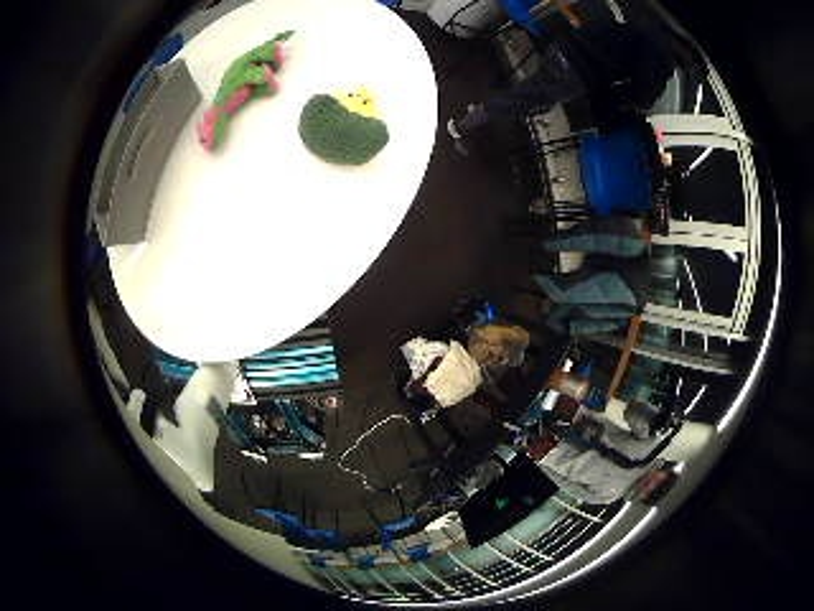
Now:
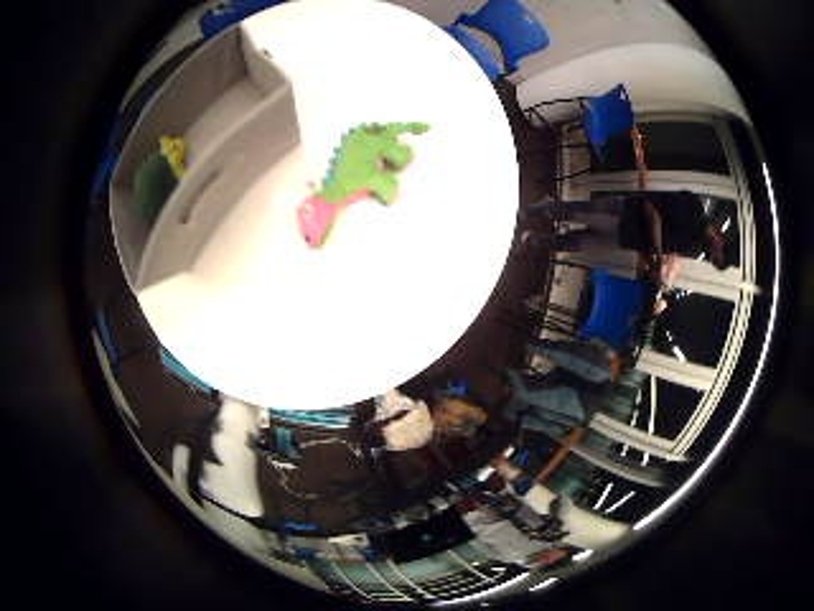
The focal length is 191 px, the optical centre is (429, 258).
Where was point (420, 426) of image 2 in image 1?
[462, 369]
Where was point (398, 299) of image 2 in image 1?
[305, 165]
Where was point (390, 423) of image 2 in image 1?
[429, 377]
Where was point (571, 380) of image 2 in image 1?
[605, 263]
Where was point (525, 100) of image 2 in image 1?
[439, 17]
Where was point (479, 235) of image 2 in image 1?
[387, 84]
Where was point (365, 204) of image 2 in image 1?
[253, 102]
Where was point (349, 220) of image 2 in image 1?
[242, 119]
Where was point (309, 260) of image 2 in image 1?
[214, 167]
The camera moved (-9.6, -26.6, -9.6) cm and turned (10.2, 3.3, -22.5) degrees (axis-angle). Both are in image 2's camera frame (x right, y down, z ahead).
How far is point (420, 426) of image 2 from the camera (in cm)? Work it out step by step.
Same point in image 1: (462, 369)
Lens distortion: too large to triangulate
Estimated depth ~ 97.7 cm
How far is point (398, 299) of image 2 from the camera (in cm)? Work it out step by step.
Same point in image 1: (305, 165)
Lens distortion: too large to triangulate
Estimated depth ~ 38.5 cm
